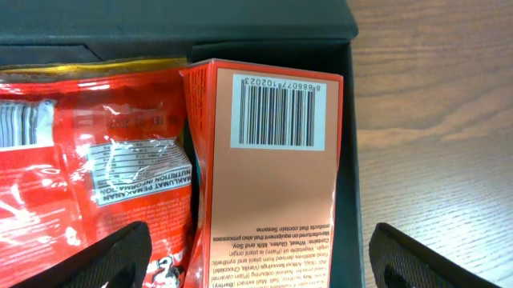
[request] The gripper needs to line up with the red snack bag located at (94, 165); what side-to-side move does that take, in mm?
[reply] For the red snack bag located at (94, 165): 70 mm to the left.
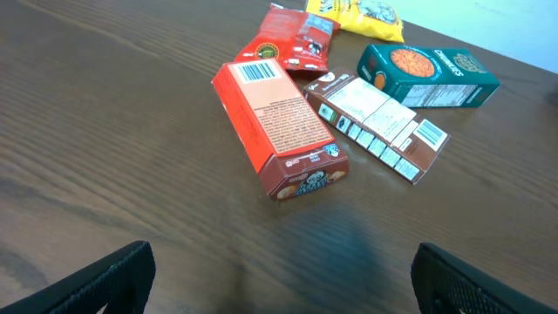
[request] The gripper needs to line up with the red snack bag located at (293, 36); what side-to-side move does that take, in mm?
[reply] For the red snack bag located at (293, 36): 15 mm to the right.
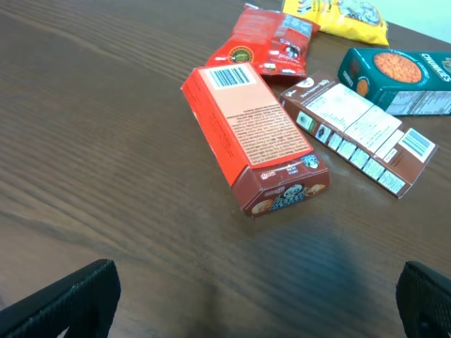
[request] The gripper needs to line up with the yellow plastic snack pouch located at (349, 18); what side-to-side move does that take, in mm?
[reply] For the yellow plastic snack pouch located at (349, 18): 132 mm to the right.
